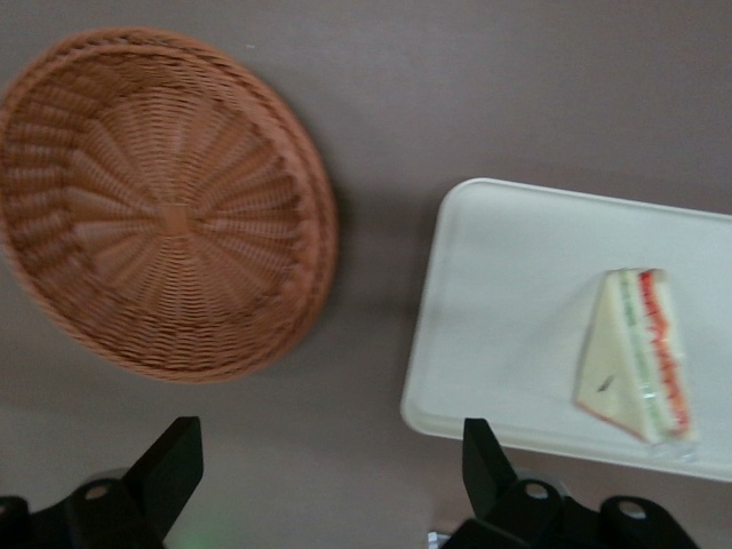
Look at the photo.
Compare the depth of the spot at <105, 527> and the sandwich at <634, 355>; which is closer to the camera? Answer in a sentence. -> In this photo, of the spot at <105, 527> and the sandwich at <634, 355>, the one closer to the camera is the spot at <105, 527>.
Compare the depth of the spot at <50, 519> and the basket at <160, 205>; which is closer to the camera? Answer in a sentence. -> In this photo, of the spot at <50, 519> and the basket at <160, 205>, the one closer to the camera is the spot at <50, 519>.
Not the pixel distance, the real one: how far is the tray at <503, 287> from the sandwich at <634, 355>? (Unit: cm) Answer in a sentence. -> The straight-line distance between the tray at <503, 287> and the sandwich at <634, 355> is 11.8 centimeters.
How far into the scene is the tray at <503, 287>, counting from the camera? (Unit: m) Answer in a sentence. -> In this image, the depth of the tray at <503, 287> is roughly 0.412 meters.
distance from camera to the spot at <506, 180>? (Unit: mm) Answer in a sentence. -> Relative to the camera, the spot at <506, 180> sits at a depth of 380 millimeters.
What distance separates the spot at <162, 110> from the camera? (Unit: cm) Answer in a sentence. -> In this image, the depth of the spot at <162, 110> is roughly 36.9 centimeters.
